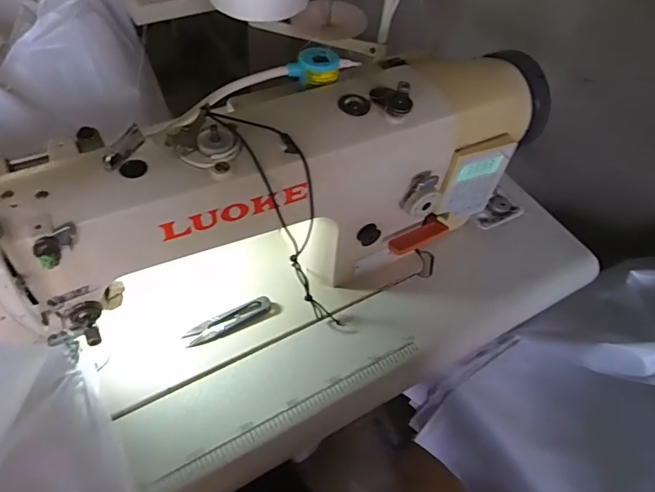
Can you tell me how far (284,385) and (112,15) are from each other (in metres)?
0.98

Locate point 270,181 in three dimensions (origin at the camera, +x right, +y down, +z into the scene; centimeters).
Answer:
(-4.6, -5.3, 38.3)

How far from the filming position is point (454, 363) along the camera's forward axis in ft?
2.45

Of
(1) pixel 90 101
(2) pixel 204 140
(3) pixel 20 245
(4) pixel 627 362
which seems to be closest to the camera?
(3) pixel 20 245

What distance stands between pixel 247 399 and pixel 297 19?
62.7 centimetres

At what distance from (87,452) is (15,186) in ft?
0.82

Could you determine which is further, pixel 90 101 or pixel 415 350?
pixel 90 101

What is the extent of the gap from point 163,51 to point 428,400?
1.46 meters

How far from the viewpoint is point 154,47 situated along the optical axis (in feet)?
5.31

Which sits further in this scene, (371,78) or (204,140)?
(371,78)

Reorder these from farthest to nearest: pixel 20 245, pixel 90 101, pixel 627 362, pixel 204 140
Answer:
1. pixel 90 101
2. pixel 627 362
3. pixel 204 140
4. pixel 20 245

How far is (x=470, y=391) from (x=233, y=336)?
41.8 cm

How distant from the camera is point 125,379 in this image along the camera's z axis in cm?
48.0

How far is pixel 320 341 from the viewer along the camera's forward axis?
533 millimetres

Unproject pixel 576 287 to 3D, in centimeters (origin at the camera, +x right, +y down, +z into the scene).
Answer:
(35.6, 5.9, 66.9)

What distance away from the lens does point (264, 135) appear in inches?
15.58

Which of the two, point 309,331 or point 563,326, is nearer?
point 309,331

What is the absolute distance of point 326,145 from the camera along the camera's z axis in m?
0.40

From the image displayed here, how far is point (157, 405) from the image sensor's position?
466 mm

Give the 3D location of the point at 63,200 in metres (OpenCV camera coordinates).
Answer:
(-0.189, -0.032, 0.336)

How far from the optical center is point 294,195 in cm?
40.9

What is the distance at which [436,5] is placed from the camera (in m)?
1.01

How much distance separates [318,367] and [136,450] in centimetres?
19.4
